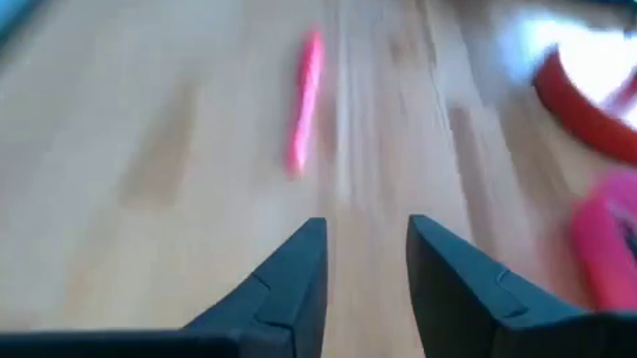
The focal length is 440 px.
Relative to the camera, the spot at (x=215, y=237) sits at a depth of 23.5 centimetres.
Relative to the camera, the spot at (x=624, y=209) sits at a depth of 29.7 centimetres.
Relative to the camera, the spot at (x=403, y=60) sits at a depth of 36.1 centimetres.
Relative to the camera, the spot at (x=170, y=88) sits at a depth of 29.3 centimetres.
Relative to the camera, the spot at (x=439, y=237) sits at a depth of 9.0 centimetres.
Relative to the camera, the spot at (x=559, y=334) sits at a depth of 4.7 centimetres.
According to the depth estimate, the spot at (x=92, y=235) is 22.2 centimetres from the camera.
